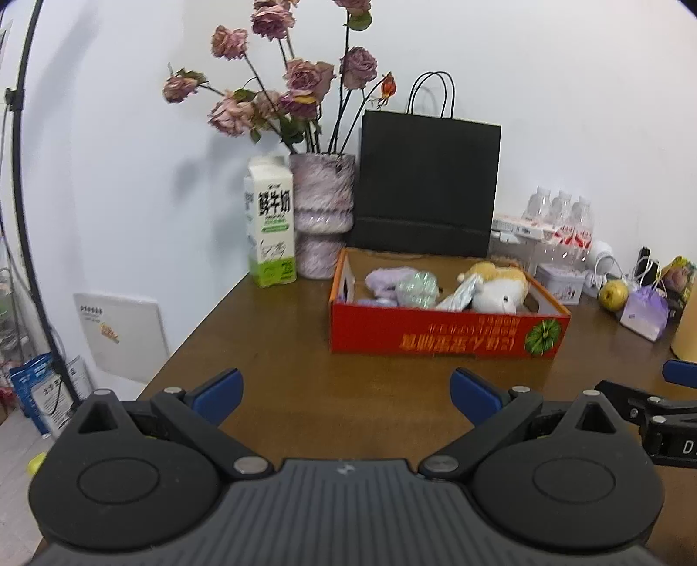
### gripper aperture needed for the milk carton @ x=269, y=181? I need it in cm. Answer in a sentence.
A gripper closing on the milk carton @ x=269, y=181 needs an opening of about 8.4 centimetres.

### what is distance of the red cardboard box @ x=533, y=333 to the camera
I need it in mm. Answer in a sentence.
The distance between the lens and the red cardboard box @ x=533, y=333 is 380 millimetres.

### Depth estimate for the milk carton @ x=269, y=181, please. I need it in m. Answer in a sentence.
The camera sees the milk carton @ x=269, y=181 at a depth of 0.527 metres.

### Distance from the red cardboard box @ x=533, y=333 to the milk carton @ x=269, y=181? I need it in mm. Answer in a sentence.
The segment joining the milk carton @ x=269, y=181 and the red cardboard box @ x=533, y=333 has a length of 476 millimetres.

